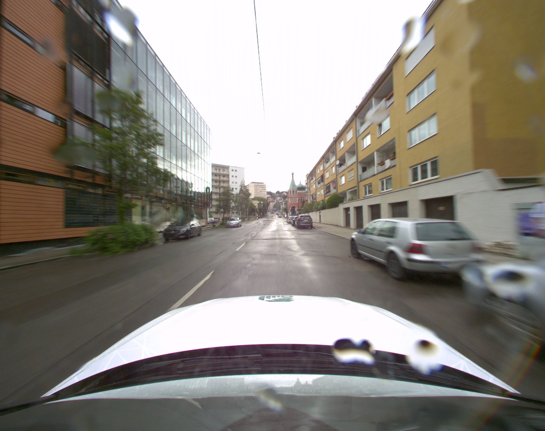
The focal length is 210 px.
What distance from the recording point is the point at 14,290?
5.06 meters

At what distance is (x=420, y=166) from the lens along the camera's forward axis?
16.4 meters

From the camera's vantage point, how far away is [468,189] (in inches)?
322

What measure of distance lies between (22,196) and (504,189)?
65.1 ft

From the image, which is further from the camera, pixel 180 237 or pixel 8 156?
pixel 180 237

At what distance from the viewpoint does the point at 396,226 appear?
5158 mm

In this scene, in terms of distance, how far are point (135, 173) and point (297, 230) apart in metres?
14.6

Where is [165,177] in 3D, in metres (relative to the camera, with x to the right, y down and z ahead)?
(-6.30, -2.21, 12.57)

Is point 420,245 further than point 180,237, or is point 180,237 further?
point 180,237

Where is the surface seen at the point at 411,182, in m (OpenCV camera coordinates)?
(10.78, -2.47, 16.38)

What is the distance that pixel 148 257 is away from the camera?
28.9 ft

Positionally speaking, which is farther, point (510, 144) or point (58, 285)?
point (510, 144)

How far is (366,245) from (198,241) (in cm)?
1109

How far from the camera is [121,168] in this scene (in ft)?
33.5

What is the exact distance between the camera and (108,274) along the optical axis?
20.4 ft

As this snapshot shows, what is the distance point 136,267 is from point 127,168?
281 inches

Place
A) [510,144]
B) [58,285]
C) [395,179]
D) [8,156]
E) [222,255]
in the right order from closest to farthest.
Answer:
[58,285]
[222,255]
[8,156]
[510,144]
[395,179]

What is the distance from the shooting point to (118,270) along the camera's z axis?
22.1 ft

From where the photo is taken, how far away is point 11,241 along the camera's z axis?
924cm

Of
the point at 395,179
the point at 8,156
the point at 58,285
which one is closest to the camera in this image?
the point at 58,285

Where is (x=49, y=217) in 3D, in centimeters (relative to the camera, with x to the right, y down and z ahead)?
(-1134, 8, 1084)

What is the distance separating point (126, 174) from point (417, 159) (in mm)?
18359

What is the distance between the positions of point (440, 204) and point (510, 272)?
30.0 ft
